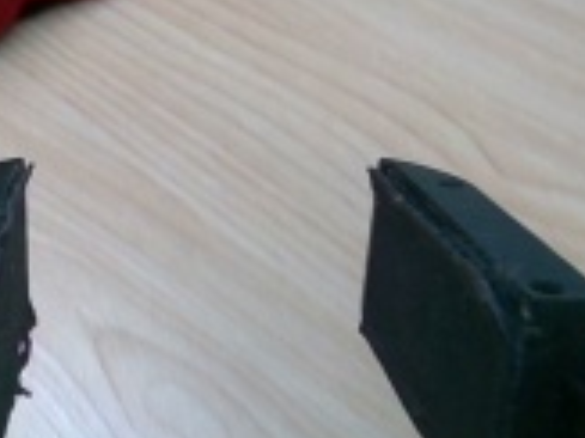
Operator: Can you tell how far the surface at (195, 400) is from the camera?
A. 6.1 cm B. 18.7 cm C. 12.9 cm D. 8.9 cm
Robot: B.
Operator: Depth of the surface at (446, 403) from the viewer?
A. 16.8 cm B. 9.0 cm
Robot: B.
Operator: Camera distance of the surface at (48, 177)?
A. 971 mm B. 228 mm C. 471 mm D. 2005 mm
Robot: B.
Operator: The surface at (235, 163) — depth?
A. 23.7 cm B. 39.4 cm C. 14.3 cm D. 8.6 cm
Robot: A.
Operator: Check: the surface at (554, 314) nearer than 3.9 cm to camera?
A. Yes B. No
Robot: B.
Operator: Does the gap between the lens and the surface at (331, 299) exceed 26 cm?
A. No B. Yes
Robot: A.
